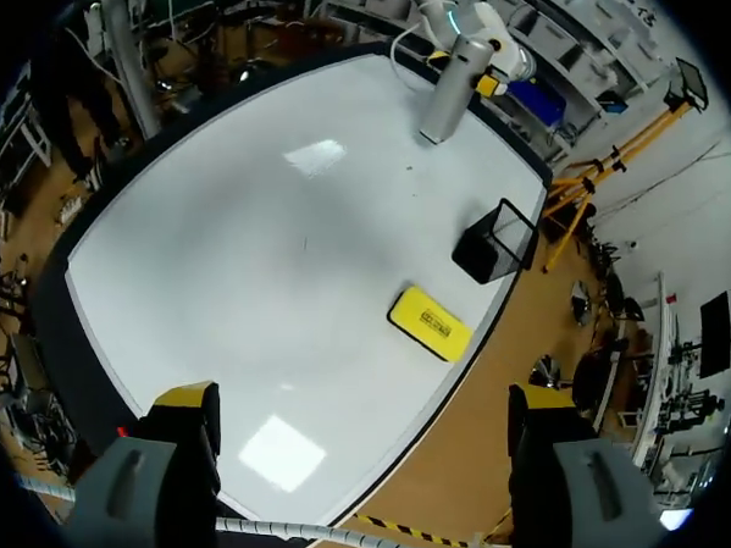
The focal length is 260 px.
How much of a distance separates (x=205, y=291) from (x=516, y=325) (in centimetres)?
154.0

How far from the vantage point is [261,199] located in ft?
1.074

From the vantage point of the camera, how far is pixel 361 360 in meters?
0.299

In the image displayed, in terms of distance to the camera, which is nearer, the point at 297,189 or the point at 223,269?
the point at 223,269

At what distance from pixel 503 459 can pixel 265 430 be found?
1.534 metres

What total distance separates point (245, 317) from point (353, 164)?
0.899ft

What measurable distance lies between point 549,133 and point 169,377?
215.0 cm

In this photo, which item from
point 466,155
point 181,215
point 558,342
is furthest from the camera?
point 558,342

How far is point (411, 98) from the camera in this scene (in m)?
0.475

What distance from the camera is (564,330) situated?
1416mm

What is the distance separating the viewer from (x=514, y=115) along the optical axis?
1.394 metres

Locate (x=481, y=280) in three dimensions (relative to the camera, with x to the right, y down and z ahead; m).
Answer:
(0.176, 0.009, 0.364)

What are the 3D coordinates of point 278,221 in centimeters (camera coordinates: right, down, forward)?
(-11.5, -7.0, 32.4)

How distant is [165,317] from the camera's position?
252 mm

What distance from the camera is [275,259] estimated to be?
0.309 meters

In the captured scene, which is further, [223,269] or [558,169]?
[558,169]

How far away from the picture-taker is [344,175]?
369 millimetres

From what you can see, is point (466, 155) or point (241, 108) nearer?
point (241, 108)

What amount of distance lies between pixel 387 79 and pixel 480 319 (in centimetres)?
55.4

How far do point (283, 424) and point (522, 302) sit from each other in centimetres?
155.0

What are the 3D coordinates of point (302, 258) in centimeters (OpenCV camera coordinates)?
(-8.0, -2.0, 31.8)

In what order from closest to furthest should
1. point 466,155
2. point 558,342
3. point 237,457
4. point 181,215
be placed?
point 237,457, point 181,215, point 466,155, point 558,342

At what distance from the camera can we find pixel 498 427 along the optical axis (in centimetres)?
111.5
